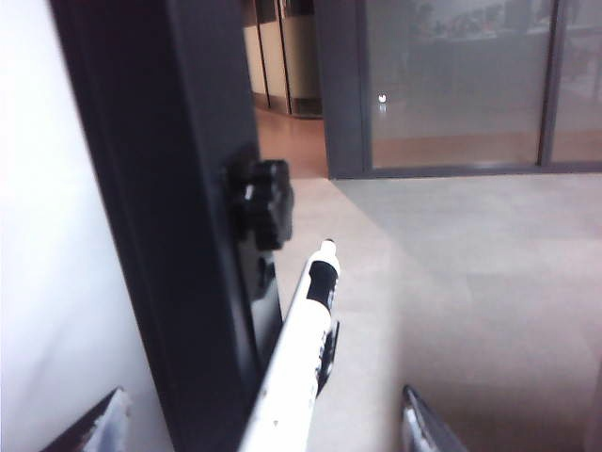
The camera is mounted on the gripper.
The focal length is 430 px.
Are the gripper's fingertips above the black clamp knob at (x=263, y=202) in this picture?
No.
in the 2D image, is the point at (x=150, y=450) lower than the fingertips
Yes.
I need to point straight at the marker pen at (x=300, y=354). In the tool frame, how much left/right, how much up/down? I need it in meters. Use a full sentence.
In gripper coordinates, pointing the fingers straight at the marker pen at (x=300, y=354) calls for a shift of 0.007 meters right and 0.021 meters down.
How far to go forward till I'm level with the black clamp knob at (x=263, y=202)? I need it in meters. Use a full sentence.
The black clamp knob at (x=263, y=202) lies ahead of the gripper tips, along the gripper axis, by 0.036 meters.
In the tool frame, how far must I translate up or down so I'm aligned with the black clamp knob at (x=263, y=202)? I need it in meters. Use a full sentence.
The TCP, moving up or down in the tool frame to center on the black clamp knob at (x=263, y=202), needs to go 0.028 meters up.
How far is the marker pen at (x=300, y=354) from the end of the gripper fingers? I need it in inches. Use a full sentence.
The straight-line distance between the gripper tips and the marker pen at (x=300, y=354) is 1.4 inches.
